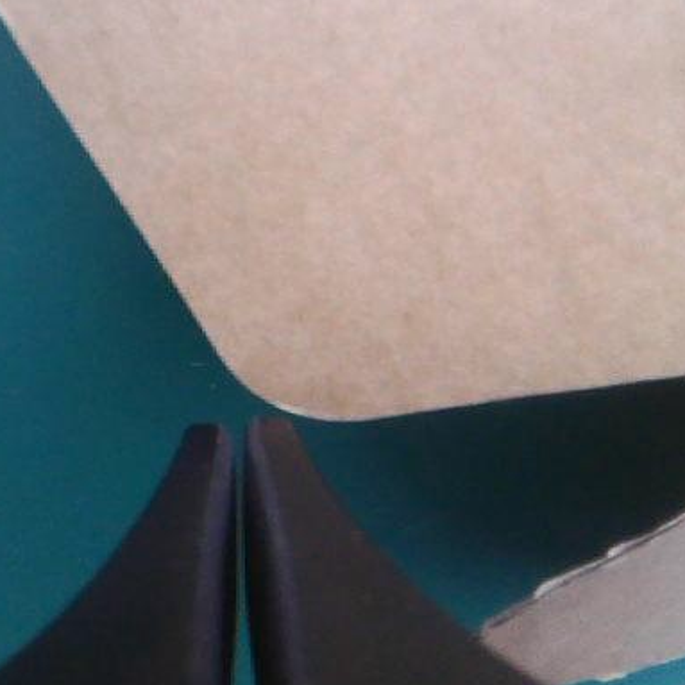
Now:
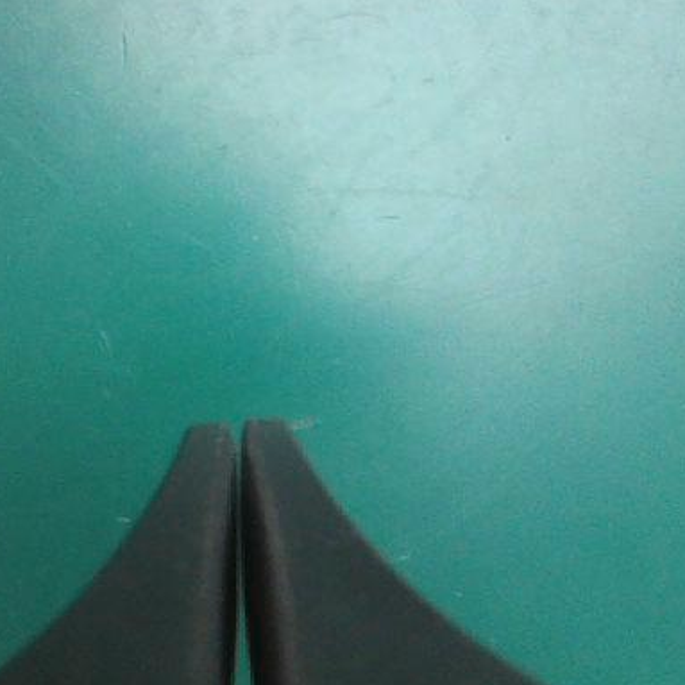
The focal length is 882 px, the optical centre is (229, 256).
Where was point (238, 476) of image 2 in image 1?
on the gripper
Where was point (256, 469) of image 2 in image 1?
on the gripper
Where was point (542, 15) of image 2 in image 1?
out of view
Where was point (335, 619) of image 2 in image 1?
on the gripper
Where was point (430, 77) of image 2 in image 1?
out of view
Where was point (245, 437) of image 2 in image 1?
on the gripper
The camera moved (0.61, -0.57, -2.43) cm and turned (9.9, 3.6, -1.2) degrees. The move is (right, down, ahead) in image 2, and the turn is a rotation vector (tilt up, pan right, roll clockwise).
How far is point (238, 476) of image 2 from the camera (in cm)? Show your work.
Same point in image 1: it moves with the camera, so can't triangulate
Estimated depth ~ 10.3 cm
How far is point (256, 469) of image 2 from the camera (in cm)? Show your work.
Same point in image 1: it moves with the camera, so can't triangulate
Estimated depth ~ 10.1 cm
